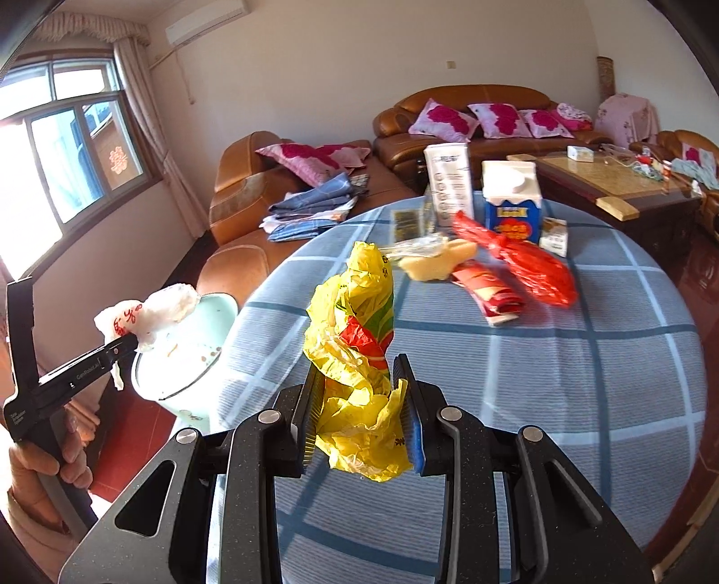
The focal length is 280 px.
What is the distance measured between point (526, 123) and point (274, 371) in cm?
266.1

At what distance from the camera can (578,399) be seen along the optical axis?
6.10 inches

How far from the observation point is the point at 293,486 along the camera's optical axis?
0.16 metres

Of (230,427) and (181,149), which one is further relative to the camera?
(181,149)

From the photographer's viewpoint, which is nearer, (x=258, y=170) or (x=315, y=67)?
(x=258, y=170)

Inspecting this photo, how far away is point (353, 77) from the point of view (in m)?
1.99

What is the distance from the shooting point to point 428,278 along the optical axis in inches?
12.16

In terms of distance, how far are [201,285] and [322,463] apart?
3.427 ft

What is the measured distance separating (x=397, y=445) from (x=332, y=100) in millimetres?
2764

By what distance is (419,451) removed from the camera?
68 millimetres

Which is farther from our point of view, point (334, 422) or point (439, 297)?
point (439, 297)

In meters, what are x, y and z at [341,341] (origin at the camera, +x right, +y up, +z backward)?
(-0.006, -0.018, -0.110)

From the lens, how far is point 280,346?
0.28 m

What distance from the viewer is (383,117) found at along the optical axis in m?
2.06

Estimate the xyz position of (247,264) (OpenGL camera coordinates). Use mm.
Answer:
(-412, 117, -1004)

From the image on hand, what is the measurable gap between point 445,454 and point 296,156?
1.60m

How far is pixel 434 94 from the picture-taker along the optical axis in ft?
6.31

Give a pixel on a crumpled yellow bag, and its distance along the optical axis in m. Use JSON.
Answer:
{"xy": [355, 324], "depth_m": 0.113}
